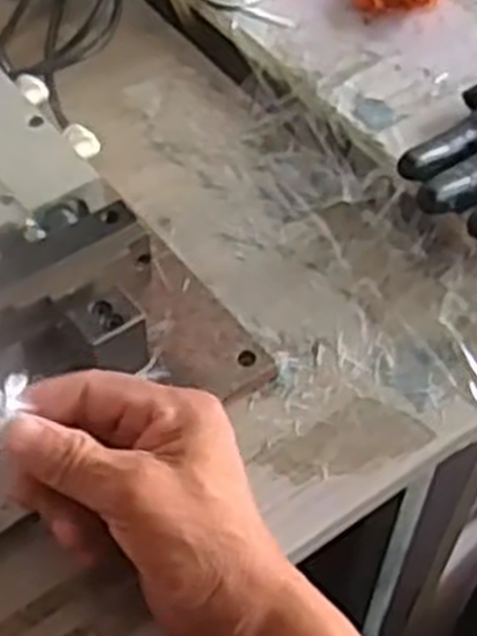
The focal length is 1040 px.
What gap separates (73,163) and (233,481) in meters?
0.23

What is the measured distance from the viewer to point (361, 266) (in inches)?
23.01

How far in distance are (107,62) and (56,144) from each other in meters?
0.14

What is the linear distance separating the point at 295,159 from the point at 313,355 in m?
0.14

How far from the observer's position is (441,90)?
25.73 inches

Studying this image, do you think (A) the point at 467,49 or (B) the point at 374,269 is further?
(A) the point at 467,49

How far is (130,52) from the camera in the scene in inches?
27.47

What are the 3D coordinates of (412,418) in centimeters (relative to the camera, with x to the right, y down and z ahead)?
(8.9, 5.1, 52.4)

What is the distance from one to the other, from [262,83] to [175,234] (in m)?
0.13

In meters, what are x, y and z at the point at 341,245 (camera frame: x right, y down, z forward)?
(0.059, -0.041, 0.593)

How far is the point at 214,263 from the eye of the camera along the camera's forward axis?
22.97 inches

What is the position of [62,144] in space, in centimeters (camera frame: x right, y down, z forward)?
(-9.5, -9.3, 57.5)

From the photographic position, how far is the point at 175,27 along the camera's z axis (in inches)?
27.79

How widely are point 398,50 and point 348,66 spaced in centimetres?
3.8

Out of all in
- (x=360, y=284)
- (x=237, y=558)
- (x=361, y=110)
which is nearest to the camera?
(x=237, y=558)

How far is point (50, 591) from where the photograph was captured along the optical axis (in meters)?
0.46

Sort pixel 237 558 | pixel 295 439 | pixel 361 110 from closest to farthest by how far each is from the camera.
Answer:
1. pixel 237 558
2. pixel 295 439
3. pixel 361 110

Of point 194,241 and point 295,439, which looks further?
point 194,241

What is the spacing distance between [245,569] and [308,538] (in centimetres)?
8.4

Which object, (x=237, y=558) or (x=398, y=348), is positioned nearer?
(x=237, y=558)

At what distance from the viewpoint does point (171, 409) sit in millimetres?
424

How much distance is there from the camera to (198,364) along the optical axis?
527mm

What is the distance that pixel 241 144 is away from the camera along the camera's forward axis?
0.65m
